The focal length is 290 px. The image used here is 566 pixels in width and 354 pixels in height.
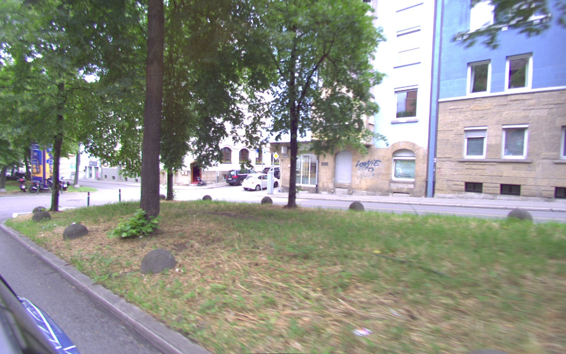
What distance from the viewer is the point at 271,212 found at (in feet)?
28.7

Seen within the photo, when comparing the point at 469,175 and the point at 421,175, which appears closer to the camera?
the point at 469,175

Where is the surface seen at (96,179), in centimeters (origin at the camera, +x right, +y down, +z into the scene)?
(-3266, 56, 5276)

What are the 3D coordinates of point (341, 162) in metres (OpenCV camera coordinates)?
(4.34, -0.87, 20.36)

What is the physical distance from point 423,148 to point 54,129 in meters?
17.3

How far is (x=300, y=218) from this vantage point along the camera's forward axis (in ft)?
25.1

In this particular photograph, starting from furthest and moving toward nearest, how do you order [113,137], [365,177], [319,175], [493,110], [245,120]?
1. [319,175]
2. [365,177]
3. [493,110]
4. [113,137]
5. [245,120]

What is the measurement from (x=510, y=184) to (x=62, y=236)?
58.5ft

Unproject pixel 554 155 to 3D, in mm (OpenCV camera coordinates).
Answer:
(12257, -889, 13057)

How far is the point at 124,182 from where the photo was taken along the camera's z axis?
44.1m

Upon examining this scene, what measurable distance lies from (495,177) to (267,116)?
12.0 metres

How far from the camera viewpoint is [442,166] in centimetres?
1603

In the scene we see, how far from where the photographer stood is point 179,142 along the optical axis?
30.1 feet

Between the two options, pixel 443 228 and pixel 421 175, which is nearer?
pixel 443 228

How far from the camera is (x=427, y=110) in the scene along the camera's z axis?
1650 centimetres

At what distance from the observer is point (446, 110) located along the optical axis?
52.1 feet

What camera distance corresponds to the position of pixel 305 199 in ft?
62.5

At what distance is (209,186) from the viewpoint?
32.8m

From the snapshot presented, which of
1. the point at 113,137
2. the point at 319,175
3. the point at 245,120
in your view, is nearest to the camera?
the point at 245,120

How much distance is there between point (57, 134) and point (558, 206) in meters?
18.7

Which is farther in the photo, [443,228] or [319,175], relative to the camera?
[319,175]

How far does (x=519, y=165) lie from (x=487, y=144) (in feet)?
5.43

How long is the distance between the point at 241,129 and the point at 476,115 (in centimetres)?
1247
